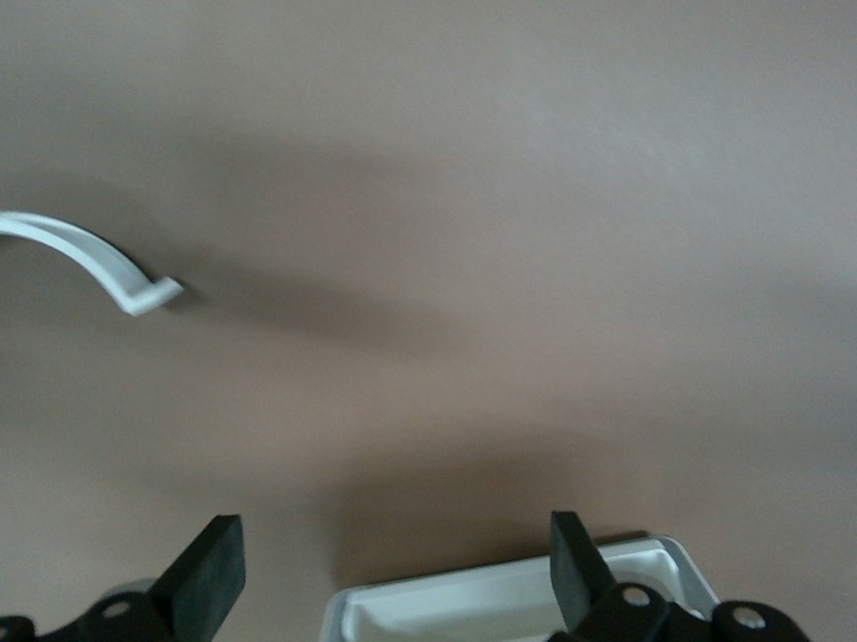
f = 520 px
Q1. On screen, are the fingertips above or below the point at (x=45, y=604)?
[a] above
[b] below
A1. [a] above

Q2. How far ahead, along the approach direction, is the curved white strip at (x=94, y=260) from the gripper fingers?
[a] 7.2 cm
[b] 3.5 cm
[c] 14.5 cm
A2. [c] 14.5 cm

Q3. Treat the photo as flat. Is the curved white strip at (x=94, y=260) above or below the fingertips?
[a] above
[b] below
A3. [a] above

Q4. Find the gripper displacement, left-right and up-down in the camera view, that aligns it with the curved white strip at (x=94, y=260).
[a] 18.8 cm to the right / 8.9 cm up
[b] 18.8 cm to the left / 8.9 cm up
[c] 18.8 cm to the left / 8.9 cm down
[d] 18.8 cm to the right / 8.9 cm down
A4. [b] 18.8 cm to the left / 8.9 cm up

